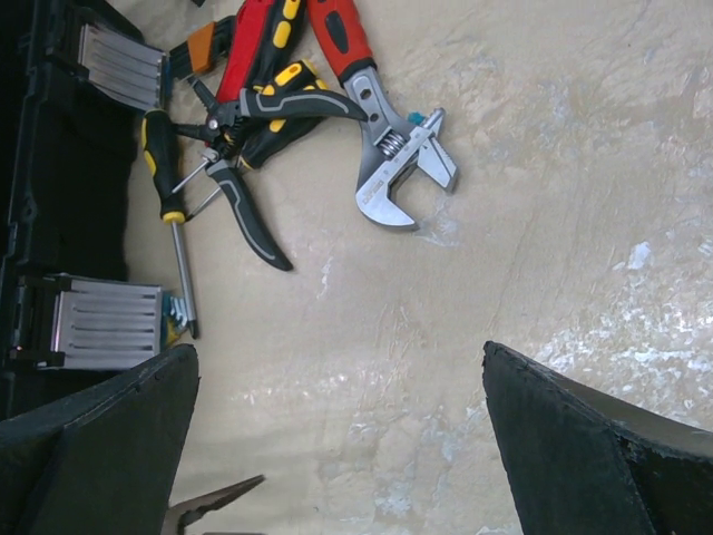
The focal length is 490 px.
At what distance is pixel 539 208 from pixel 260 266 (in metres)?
0.20

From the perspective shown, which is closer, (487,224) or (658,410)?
(658,410)

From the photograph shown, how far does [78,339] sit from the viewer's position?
0.33 metres

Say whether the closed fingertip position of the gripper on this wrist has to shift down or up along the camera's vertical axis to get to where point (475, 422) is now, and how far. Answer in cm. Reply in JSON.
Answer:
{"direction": "down", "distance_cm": 6.0}

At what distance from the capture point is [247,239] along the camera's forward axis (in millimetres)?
352

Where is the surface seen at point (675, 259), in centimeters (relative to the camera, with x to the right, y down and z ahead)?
(16.5, -0.4, 25.2)

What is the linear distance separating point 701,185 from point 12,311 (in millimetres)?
408

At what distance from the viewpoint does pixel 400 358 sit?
0.988 feet

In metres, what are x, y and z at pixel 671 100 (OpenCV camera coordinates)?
(0.172, -0.091, 0.268)

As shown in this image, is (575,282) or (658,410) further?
(575,282)

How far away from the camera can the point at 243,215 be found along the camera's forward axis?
35.3cm

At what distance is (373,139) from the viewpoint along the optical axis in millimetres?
327

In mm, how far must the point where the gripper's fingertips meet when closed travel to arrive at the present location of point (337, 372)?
174

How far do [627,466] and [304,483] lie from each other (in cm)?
27.1

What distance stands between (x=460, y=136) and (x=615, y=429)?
26.1 cm

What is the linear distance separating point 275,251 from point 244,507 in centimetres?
17.8

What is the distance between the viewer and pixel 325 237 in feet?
1.12

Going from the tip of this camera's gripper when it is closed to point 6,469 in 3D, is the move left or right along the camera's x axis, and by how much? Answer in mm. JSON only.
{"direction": "left", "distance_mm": 41}

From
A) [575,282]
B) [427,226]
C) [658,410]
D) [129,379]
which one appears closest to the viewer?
[129,379]

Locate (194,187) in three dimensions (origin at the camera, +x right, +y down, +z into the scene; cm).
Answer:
(-13.6, -6.7, 40.2)

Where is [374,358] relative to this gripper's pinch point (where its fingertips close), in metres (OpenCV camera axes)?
(0.017, 0.030, 0.160)

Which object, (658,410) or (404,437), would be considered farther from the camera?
(404,437)

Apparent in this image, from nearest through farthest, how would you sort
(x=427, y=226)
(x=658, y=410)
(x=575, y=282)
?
(x=658, y=410), (x=575, y=282), (x=427, y=226)

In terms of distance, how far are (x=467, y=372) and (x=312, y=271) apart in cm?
12.6

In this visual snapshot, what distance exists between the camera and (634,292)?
25.7 centimetres

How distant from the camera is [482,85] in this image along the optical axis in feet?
1.03

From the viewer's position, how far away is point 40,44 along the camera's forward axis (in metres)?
0.35
